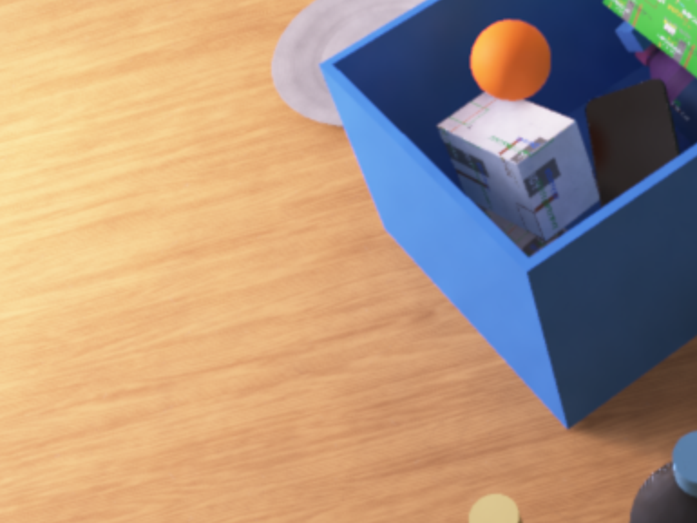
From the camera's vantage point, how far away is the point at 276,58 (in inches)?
52.55

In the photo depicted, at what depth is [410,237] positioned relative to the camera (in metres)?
1.069

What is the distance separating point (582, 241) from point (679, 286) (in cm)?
15.2

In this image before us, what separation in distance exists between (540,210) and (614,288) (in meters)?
0.109

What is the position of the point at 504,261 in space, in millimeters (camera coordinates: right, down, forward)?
(112, 0, 827)

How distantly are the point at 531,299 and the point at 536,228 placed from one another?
148mm

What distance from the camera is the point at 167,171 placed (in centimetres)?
129.1

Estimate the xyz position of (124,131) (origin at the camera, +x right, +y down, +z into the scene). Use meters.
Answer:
(-0.252, -0.148, 1.352)

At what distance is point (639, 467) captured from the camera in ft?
3.003

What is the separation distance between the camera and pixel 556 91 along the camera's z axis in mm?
1144

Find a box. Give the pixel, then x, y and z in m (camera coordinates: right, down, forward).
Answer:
(520,163), at (0.136, -0.078, 0.912)

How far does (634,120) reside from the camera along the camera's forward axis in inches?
38.51

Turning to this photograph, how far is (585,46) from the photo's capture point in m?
1.126

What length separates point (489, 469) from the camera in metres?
0.954
